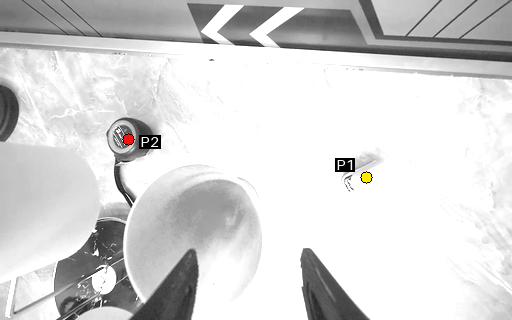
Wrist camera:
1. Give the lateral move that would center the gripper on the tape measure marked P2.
17.4 centimeters left
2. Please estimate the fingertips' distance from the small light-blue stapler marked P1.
19.4 centimeters
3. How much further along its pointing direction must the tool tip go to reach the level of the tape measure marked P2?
17.4 centimeters
